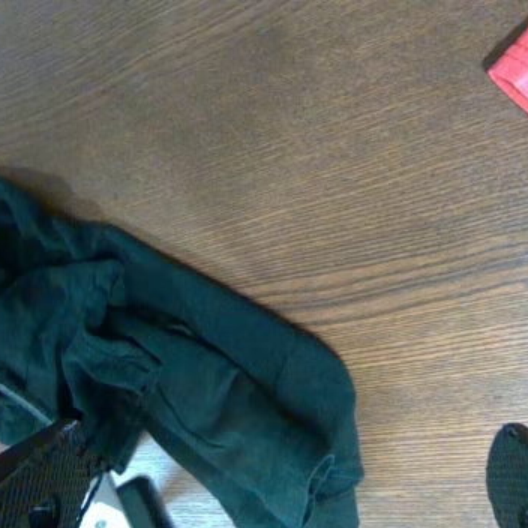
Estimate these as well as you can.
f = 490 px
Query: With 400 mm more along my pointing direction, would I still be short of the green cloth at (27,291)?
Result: Nope.
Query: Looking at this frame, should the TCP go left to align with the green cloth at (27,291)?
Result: Yep.
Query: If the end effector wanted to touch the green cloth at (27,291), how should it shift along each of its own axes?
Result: Left by 183 mm, down by 84 mm and forward by 227 mm.
